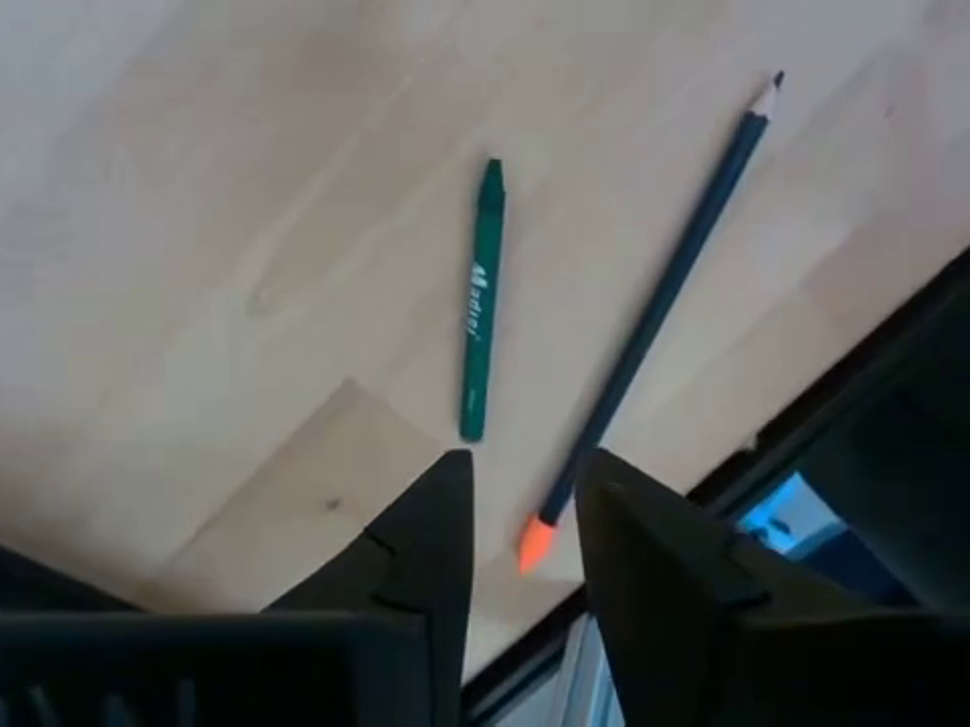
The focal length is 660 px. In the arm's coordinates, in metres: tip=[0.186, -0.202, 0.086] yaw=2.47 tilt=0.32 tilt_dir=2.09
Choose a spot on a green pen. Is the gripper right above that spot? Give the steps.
Green pen: pixel (479, 303)
Spot straight below the gripper: (400, 294)
Error right in the picture ≈ 0.022 m
Error up in the picture ≈ -0.004 m
Picture right, in the arm's axes = (cos(yaw), sin(yaw)) = (cos(2.47), sin(2.47)) = (-0.783, 0.622)
Picture up, in the arm's axes = (-sin(yaw), cos(yaw)) = (-0.622, -0.783)
Move = error right · picture right + error up · picture up = 0.022 · (-0.783, 0.622) + (-0.004) · (-0.622, -0.783) = (-0.015, 0.017) m
New position = tip + move = (0.186, -0.202) + (-0.015, 0.017) = (0.171, -0.185) m
Distance to move = √((-0.015)² + 0.017²) = 0.023 m
Lined up (within 0.02 m)? 0.023 ≥ 0.02, so no
